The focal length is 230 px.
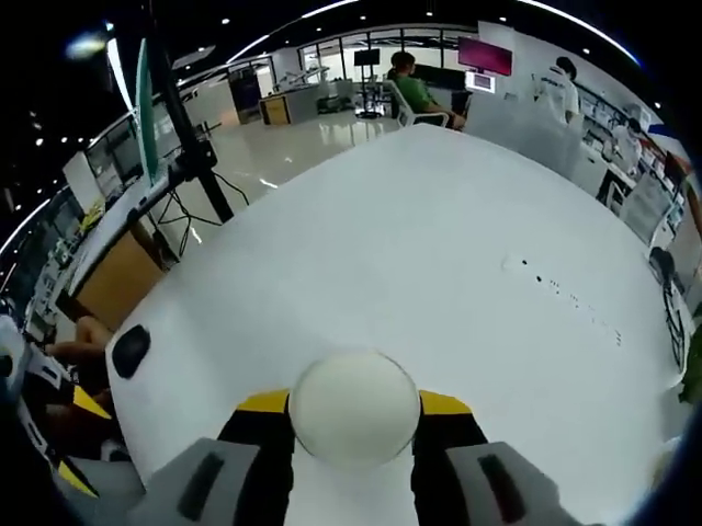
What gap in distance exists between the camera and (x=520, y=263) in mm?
276

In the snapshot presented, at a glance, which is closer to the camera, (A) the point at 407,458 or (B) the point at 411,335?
(A) the point at 407,458

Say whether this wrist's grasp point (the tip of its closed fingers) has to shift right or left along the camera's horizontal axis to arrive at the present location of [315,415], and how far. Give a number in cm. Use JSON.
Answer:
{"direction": "left", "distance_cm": 2.6}

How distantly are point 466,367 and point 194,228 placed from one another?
7.610 ft

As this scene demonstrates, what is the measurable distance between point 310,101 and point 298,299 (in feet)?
16.452

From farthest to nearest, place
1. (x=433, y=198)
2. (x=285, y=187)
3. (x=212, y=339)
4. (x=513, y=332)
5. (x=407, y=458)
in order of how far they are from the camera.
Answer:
(x=285, y=187) → (x=433, y=198) → (x=212, y=339) → (x=513, y=332) → (x=407, y=458)

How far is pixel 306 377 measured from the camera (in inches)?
3.46

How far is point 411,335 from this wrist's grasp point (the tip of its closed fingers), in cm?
11.6

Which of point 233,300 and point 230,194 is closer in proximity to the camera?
point 233,300

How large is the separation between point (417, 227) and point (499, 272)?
0.140 metres

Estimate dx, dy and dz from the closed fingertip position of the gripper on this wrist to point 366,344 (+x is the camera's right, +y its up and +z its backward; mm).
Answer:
(3, -10, -104)

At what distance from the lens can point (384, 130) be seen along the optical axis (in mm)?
2916

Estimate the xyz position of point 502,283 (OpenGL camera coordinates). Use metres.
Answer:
(0.198, -0.003, -0.259)

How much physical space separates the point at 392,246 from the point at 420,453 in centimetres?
27.2

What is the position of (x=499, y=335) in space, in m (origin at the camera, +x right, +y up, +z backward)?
(0.165, -0.062, -0.218)

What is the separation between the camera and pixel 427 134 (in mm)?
634

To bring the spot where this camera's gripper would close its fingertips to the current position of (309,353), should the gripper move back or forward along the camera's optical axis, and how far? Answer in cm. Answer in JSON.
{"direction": "forward", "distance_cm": 10.3}

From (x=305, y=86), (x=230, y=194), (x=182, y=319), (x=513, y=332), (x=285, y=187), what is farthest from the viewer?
(x=305, y=86)

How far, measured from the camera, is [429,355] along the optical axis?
0.217 meters

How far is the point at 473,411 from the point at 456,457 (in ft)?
0.548

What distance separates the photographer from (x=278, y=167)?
2402 mm

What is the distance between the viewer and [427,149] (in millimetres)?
536

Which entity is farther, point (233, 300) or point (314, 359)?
point (233, 300)

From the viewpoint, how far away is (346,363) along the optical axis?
90mm

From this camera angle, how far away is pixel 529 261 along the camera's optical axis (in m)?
0.276

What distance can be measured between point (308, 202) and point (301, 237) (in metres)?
0.100

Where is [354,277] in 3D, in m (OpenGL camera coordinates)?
(0.002, 0.004, -0.287)
